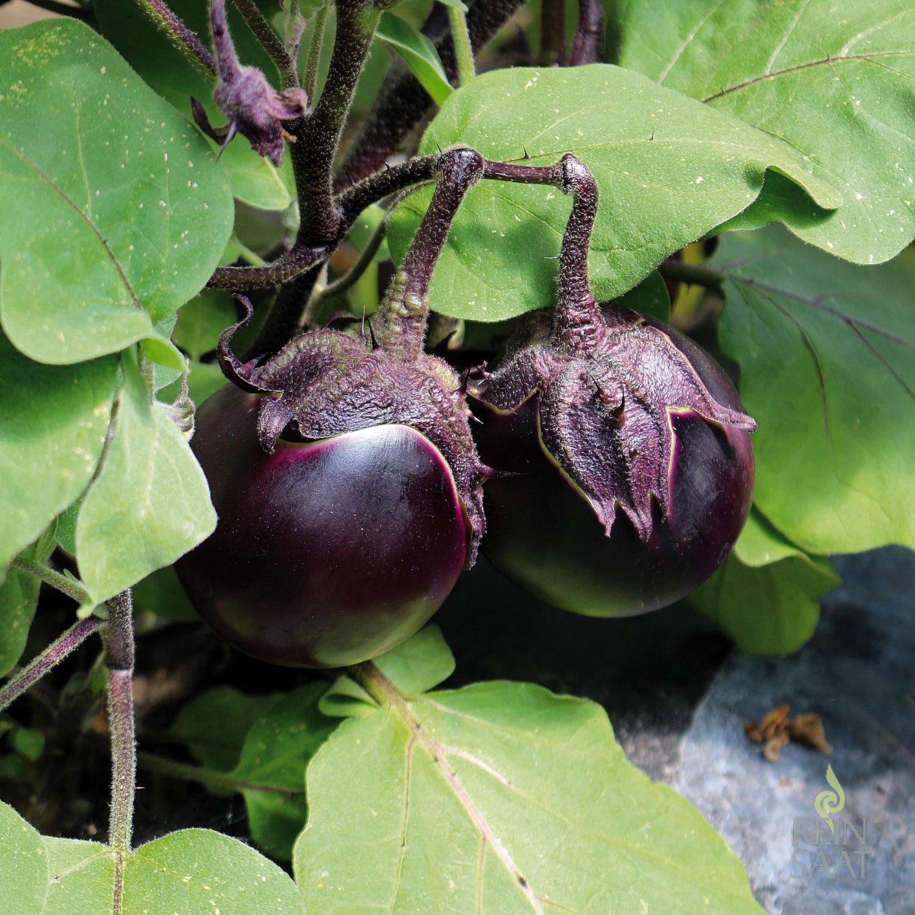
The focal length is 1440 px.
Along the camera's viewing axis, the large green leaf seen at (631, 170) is 51.0 cm out.
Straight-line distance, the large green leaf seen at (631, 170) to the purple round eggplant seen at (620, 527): 12.6 cm.
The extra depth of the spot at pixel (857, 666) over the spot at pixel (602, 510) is 21.5 cm.
